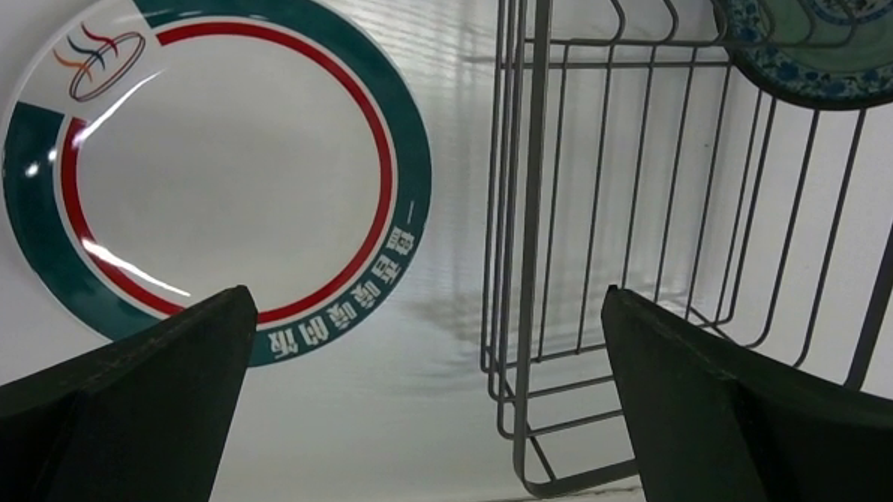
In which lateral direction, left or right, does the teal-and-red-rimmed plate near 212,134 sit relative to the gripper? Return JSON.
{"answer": "left"}
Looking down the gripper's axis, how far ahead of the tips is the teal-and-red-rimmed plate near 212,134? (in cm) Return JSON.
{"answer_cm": 14.3}
